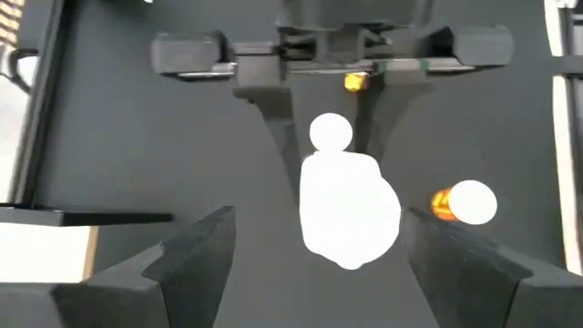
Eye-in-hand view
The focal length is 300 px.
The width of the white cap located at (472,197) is 4.9 cm.
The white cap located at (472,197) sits 31.1 cm from the camera.
